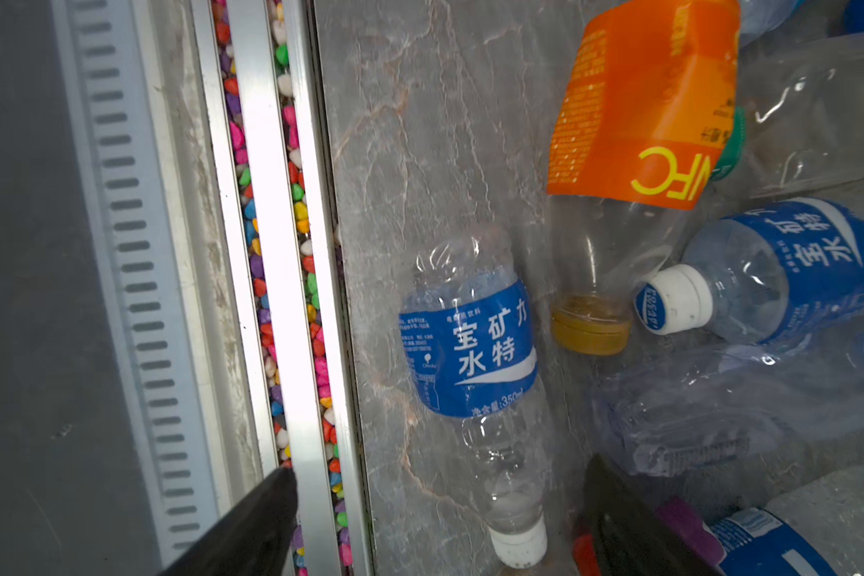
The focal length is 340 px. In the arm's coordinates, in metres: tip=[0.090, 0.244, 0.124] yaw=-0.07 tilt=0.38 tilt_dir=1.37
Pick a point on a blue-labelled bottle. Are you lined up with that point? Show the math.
Blue-labelled bottle: at (796, 264)
Going straight down, the gripper lands at: (429, 403)
Offset right in the image ~ 0.159 m
Offset up in the image ~ 0.056 m
Image right, in the arm's axes = (cos(yaw), sin(yaw)) = (cos(-0.07), sin(-0.07)) = (0.998, -0.070)
Image up, in the arm's axes = (-sin(yaw), cos(yaw)) = (0.070, 0.998)
Move = offset right * image right + offset up * image up = 0.159 * (0.998, -0.070) + 0.056 * (0.070, 0.998) = (0.163, 0.045) m
New position = tip + move = (0.090, 0.244) + (0.163, 0.045) = (0.253, 0.289) m
Distance to move = sqrt(0.163**2 + 0.045**2) = 0.169 m
Lined up (within 0.02 m)? 0.169 >= 0.02, so no
